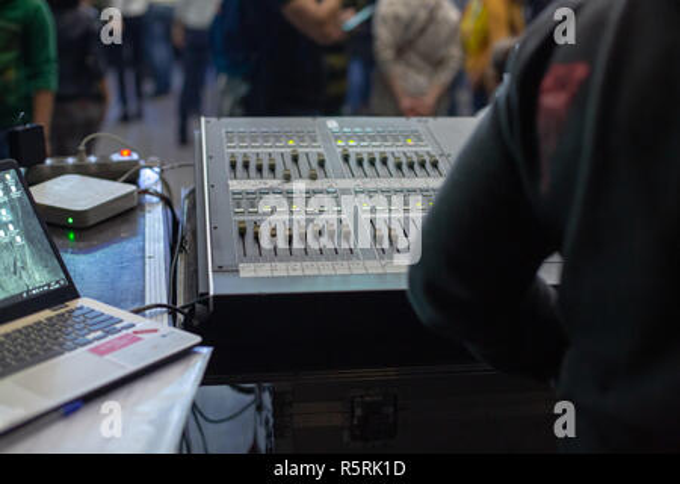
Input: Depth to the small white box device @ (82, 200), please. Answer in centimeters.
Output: From where the picture was taken, the small white box device @ (82, 200) is about 257.6 centimeters away.
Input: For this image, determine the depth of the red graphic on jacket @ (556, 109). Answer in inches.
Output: The distance between the lens and the red graphic on jacket @ (556, 109) is 62.4 inches.
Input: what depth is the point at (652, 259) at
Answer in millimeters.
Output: The point at (652, 259) appears at a camera distance of 1527 millimeters.
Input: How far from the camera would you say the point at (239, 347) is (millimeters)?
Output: The camera is separated from the point at (239, 347) by 2214 millimeters.
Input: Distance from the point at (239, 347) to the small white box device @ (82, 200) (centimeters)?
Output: The real-world distance between the small white box device @ (82, 200) and the point at (239, 347) is approximately 59.7 centimeters.
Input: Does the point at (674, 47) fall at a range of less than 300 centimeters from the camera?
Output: Yes.
